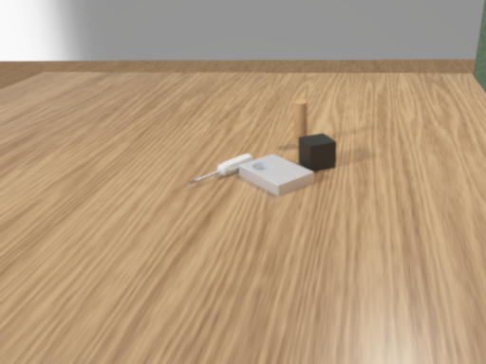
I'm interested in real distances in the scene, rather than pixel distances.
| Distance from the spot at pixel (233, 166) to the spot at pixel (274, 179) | 74 millimeters |
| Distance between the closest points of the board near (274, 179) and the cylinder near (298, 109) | 70 millimeters |
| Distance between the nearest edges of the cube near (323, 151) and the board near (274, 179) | 17 millimeters |
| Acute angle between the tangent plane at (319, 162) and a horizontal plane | 90° |
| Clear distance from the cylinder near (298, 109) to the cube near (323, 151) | 49 millimeters |
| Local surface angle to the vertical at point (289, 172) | 90° |
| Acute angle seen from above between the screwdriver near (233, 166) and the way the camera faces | 50° |
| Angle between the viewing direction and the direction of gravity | 65° |
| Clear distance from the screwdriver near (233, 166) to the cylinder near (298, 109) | 90 millimeters |
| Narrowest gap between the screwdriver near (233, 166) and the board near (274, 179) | 6 millimeters |
